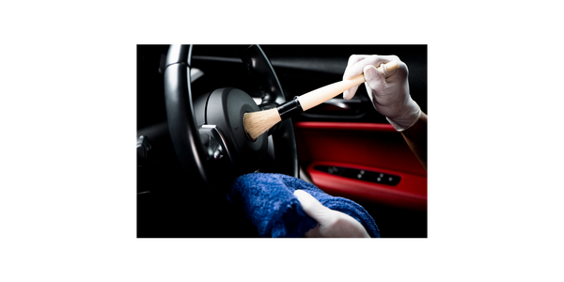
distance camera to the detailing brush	51.0 centimetres
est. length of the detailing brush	25.9 centimetres
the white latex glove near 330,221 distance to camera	41.6 centimetres
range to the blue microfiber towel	38.7 centimetres
